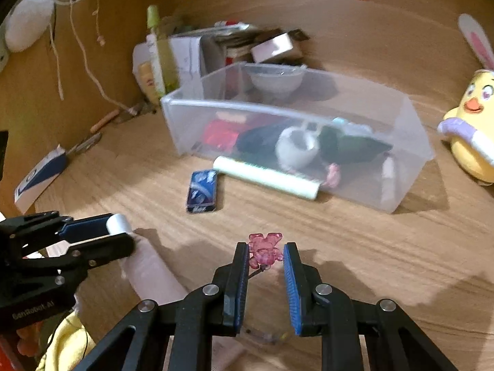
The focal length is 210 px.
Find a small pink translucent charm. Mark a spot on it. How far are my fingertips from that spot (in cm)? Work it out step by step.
Where the fingertips would meet: pixel (265, 256), depth ≈ 12.9 cm
Small pink translucent charm: pixel (264, 246), depth ≈ 13.0 cm
Ahead = object depth − fingertip depth = 13.0 − 12.9 = 0.1 cm
Right of the fingertips ≈ -0.1 cm
Down from the fingertips ≈ -0.6 cm
Straight-line distance = √(ahead² + right² + down²) = √(0.1² + (-0.1)² + (-0.6)²) = 0.6 cm
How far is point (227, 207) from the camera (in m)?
0.187
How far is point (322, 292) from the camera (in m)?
0.075
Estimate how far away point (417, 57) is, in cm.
22.9
